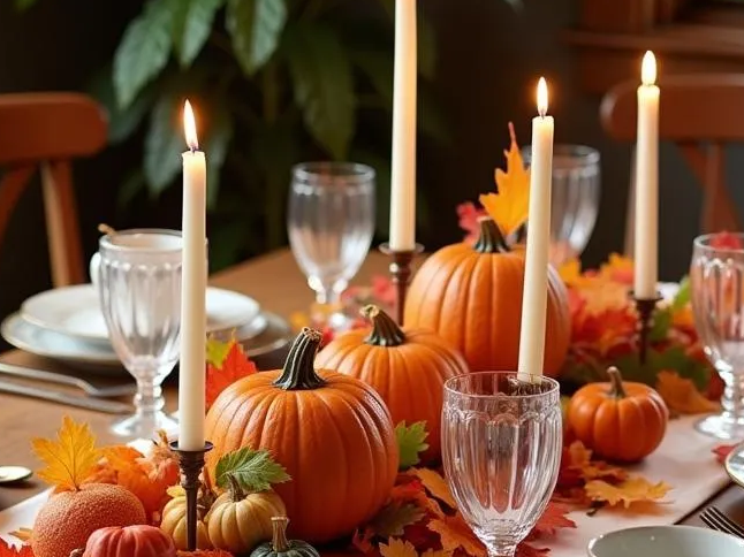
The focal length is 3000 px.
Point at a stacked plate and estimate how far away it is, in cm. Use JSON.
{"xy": [91, 338], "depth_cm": 271.4}
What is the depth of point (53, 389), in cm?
265.0
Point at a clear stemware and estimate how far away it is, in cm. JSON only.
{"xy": [501, 470], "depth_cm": 202.4}
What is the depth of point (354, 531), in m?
2.19
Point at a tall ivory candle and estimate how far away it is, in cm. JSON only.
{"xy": [192, 287], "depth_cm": 200.5}
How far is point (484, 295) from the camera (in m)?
2.47
